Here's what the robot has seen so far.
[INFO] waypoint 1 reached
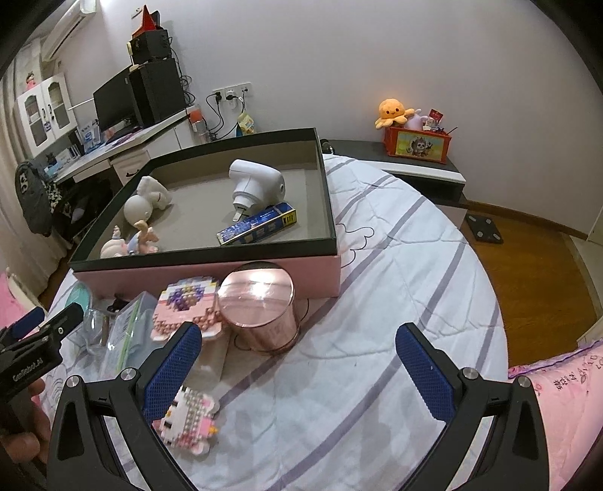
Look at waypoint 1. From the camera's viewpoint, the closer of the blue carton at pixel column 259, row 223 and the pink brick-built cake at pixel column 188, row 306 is the pink brick-built cake.
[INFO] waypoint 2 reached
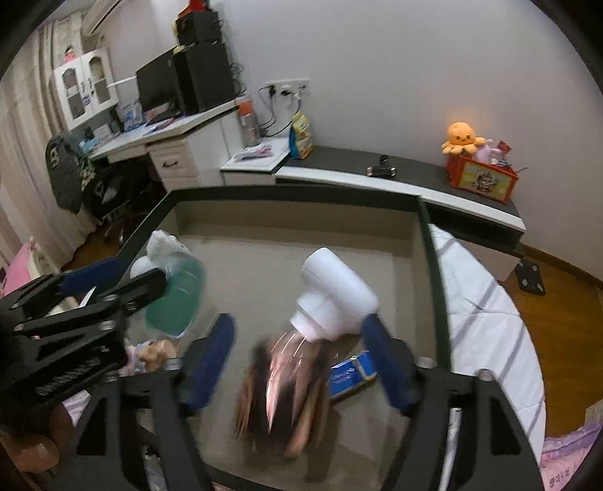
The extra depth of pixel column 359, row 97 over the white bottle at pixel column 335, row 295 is 746 millimetres.
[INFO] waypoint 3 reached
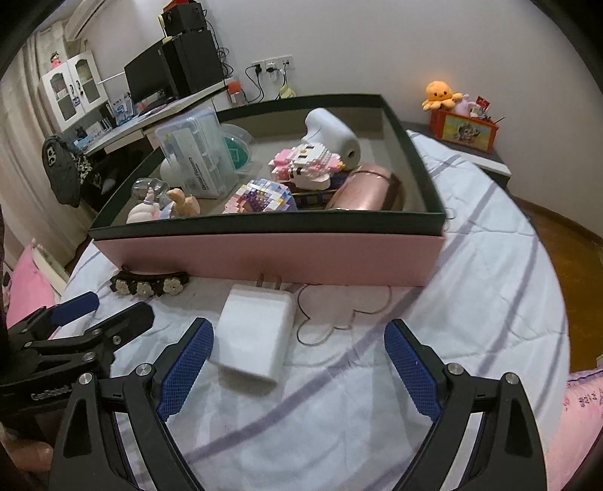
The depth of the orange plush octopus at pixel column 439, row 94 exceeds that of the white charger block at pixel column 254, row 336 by 572 millimetres.
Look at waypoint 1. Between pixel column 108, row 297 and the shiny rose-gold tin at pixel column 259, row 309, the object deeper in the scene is pixel column 108, row 297.
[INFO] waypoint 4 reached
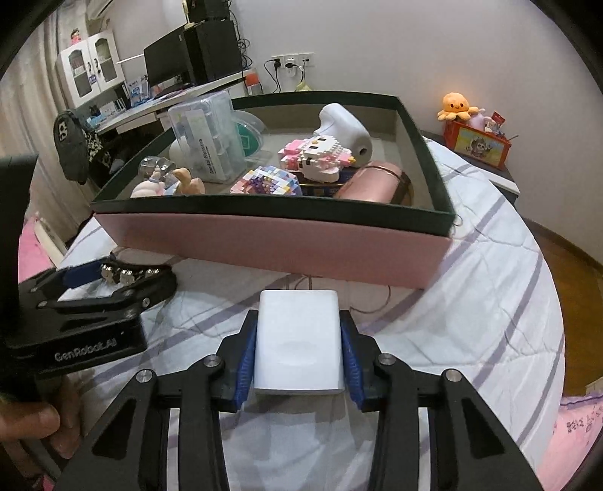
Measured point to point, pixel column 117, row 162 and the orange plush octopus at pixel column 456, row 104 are 2062 millimetres apart.
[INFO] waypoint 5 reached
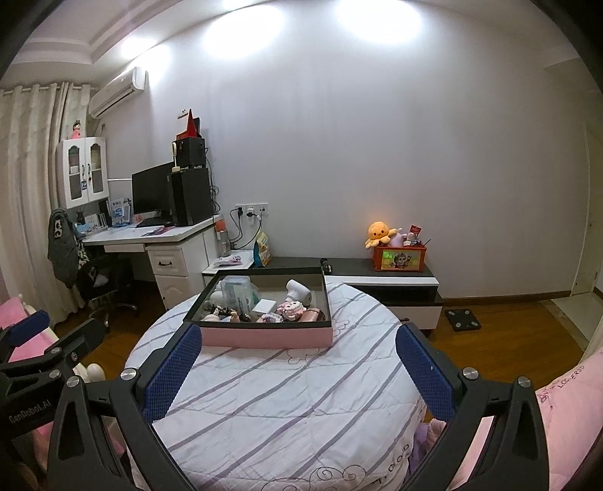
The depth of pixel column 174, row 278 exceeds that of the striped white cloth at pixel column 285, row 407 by 1015 millimetres.
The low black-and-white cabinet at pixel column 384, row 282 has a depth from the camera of 1236 millimetres.
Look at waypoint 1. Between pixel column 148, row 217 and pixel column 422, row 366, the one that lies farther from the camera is pixel column 148, row 217.
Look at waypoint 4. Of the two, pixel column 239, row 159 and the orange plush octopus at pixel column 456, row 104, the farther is the orange plush octopus at pixel column 456, row 104.
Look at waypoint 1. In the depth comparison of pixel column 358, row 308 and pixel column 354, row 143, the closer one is pixel column 358, row 308.
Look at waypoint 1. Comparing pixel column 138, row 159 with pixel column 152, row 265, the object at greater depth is pixel column 138, row 159.
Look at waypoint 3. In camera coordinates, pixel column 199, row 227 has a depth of 121 millimetres.
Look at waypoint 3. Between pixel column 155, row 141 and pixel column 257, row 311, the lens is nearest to pixel column 257, row 311.
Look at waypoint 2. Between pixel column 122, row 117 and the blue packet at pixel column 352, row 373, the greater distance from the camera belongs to pixel column 122, row 117.
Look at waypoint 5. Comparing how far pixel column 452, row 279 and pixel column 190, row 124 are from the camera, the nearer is pixel column 190, row 124.
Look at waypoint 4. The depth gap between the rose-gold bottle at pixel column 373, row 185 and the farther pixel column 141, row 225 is 20 millimetres.
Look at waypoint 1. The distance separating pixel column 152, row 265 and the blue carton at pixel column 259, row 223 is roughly 105 millimetres.
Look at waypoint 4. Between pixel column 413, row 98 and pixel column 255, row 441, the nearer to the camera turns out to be pixel column 255, row 441.
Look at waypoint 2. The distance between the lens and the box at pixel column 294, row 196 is 222 millimetres.
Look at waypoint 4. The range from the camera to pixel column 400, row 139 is 207 millimetres.
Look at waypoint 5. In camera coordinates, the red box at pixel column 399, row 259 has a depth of 1322 millimetres.
